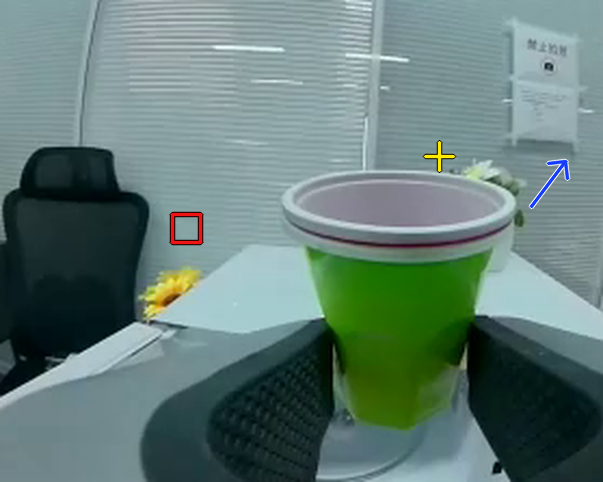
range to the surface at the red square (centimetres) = 124.9
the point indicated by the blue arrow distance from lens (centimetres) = 100.7
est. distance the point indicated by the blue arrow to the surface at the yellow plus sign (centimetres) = 56.5
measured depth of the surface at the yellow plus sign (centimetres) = 106.6
